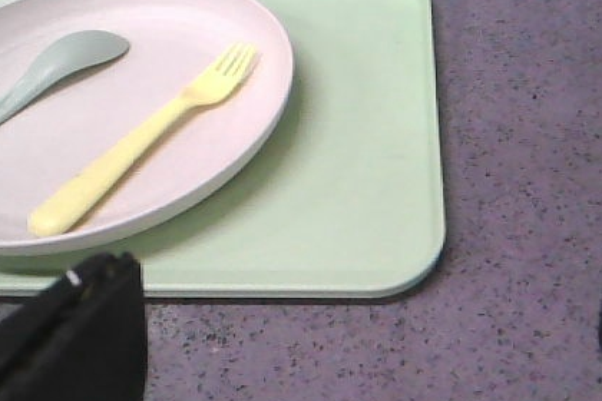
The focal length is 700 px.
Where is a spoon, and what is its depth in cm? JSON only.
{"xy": [76, 50], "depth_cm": 42.4}
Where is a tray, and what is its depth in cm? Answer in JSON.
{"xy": [334, 214], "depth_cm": 34.2}
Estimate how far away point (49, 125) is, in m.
0.396
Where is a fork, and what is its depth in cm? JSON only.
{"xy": [82, 192], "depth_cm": 34.9}
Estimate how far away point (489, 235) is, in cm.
33.0
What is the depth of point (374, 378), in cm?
27.9
